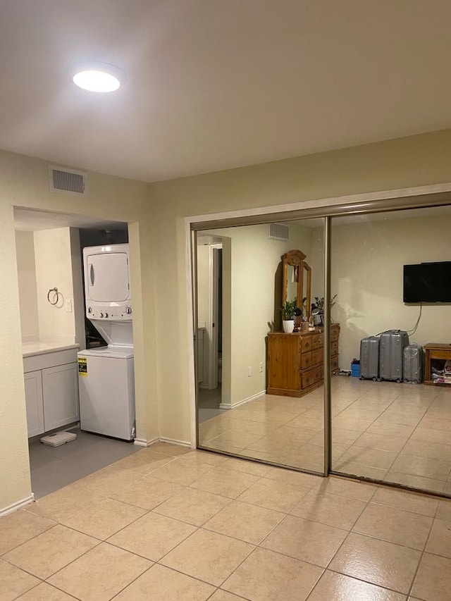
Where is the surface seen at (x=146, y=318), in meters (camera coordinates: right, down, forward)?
(-0.72, 0.17, 4.05)

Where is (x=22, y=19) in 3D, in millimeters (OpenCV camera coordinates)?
(-660, -913, 1449)

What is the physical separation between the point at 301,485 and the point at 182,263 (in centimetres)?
203

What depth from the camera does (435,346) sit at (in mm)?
3334

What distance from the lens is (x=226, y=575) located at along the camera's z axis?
2.24 metres

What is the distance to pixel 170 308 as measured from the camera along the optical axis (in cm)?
403

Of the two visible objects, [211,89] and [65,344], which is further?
[65,344]

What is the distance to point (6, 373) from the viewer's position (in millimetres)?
2904

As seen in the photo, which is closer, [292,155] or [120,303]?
[292,155]

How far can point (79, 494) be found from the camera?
3152 mm

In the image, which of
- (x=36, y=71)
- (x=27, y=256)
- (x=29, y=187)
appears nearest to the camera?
(x=36, y=71)

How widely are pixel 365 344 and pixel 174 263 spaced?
5.82ft

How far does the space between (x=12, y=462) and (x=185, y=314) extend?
5.67 feet

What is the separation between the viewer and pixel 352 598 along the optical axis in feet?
6.75

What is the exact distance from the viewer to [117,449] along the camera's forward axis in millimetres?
4027

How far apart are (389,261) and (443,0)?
7.18 ft

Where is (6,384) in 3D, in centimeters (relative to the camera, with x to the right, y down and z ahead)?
(-142, 55, 290)

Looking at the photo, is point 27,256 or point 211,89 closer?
point 211,89

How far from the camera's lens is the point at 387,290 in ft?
11.3

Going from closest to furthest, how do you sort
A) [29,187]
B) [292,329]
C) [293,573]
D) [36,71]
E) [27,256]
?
[36,71] < [293,573] < [29,187] < [292,329] < [27,256]

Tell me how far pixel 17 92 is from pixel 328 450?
3.01m

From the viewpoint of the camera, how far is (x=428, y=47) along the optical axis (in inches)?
67.4

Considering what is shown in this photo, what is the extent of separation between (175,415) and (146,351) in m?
0.64
